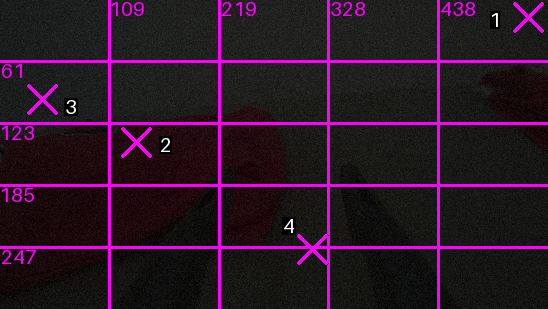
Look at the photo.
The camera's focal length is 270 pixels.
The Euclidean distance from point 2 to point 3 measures 77.3 cm.
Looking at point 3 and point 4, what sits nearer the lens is point 4.
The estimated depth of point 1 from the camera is 42.9 cm.
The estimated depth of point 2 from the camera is 22.8 cm.
